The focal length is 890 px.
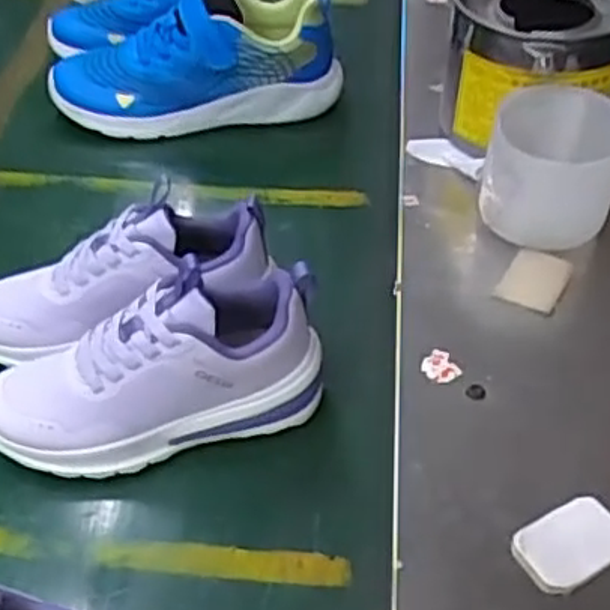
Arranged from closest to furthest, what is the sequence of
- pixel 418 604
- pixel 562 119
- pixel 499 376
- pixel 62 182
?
pixel 418 604, pixel 499 376, pixel 562 119, pixel 62 182

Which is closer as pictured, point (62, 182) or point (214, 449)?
point (214, 449)

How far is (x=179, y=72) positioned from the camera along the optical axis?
777mm

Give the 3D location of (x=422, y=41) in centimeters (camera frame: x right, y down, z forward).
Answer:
(11.5, -25.9, 91.4)

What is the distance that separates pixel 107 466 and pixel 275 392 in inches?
4.46

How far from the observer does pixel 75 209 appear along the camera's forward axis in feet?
2.419

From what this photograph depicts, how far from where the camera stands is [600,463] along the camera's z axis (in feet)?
1.776

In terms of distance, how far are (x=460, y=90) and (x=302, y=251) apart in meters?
0.172

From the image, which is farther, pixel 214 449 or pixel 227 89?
pixel 227 89

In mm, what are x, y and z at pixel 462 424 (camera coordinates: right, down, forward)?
(96, 74, 552)

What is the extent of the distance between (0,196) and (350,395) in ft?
1.169

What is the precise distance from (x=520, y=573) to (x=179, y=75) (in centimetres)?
50.6

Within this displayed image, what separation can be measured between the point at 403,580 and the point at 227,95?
474mm

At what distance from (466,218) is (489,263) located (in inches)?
1.93

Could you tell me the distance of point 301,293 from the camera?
1.784 ft

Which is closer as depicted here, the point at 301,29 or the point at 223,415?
the point at 223,415

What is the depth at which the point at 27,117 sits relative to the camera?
0.800 meters

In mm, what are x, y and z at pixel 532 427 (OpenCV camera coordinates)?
(140, 76, 560)

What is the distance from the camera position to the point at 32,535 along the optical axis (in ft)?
1.690

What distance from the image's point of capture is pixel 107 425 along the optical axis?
0.528 m

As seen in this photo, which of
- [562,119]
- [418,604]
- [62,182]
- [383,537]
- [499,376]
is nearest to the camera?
[418,604]

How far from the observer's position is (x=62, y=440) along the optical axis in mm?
529

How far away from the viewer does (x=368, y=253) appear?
75.4 cm
